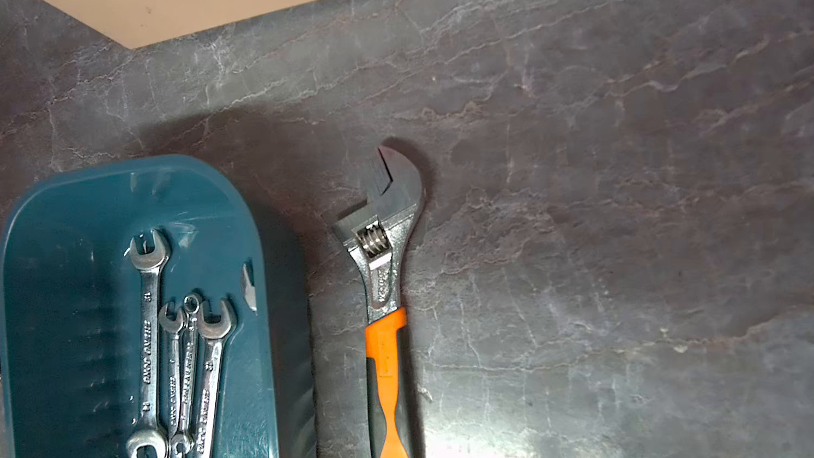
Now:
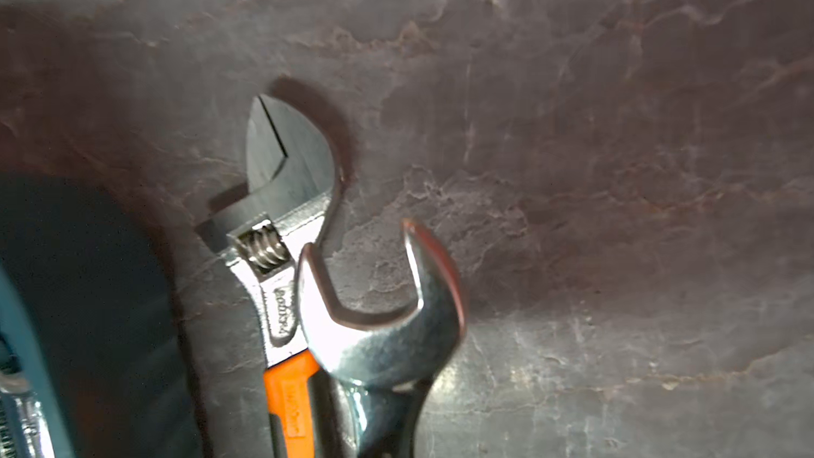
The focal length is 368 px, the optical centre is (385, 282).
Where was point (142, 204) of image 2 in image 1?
[295, 217]
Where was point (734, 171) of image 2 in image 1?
[704, 182]
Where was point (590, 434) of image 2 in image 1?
[617, 390]
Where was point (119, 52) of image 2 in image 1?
[295, 128]
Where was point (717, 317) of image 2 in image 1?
[711, 291]
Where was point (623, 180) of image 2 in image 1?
[622, 191]
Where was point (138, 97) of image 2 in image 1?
[301, 153]
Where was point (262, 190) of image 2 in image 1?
[375, 201]
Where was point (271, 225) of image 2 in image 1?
[378, 224]
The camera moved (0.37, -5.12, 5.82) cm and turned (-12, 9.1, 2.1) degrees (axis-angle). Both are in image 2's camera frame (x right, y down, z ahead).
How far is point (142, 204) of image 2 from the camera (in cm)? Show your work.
In image 1: (295, 217)
Lens distortion: small
With the camera's turn undone = (295, 217) rotated by (12, -9.1, -2.1) degrees = (218, 132)
Parallax in x = 218 - 142 = 76 px
Pixels from centre = 218 - 385 = -167 px
Depth = (focal length × move right - pixels from centre × move ahead) / parallax = (368 × 0.37 - (-167) × 5.82) / 76 = (136.16 - (-971.94)) / 76 = 1108.1 / 76 = 14.6 cm
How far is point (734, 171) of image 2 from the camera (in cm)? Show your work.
In image 1: (704, 182)
Lens distortion: small
With the camera's turn undone = (704, 182) rotated by (12, -9.1, -2.1) degrees = (629, 100)
Parallax in x = 629 - 734 = -105 px
Pixels from centre = 629 - 385 = 244 px
Depth = (focal length × move right - pixels from centre × move ahead) / parallax = (368 × 0.37 - 244 × 5.82) / (-105) = (136.16 - 1420.08) / (-105) = -1283.92 / (-105) = 12.2 cm
